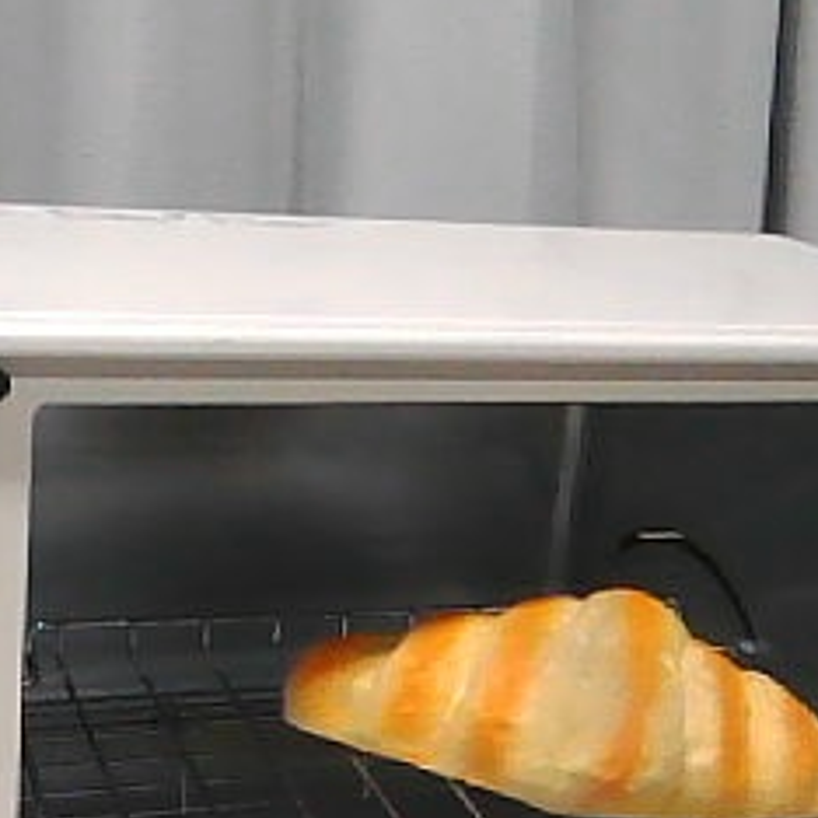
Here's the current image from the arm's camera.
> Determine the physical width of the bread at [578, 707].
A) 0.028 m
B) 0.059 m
B) 0.059 m
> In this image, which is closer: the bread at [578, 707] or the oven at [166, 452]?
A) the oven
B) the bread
B) the bread
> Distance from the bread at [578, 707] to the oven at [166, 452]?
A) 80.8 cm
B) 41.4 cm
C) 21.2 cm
C) 21.2 cm
